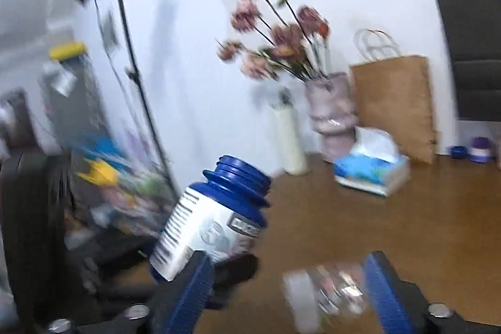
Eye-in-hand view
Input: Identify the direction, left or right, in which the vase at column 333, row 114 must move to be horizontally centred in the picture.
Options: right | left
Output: left
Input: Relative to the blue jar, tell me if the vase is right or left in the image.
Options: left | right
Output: right
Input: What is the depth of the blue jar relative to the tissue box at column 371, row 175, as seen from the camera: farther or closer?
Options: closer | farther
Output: closer
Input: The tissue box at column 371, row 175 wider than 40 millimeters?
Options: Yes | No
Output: Yes
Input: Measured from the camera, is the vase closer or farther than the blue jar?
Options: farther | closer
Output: farther
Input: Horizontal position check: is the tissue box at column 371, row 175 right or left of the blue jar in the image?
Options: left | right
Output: right
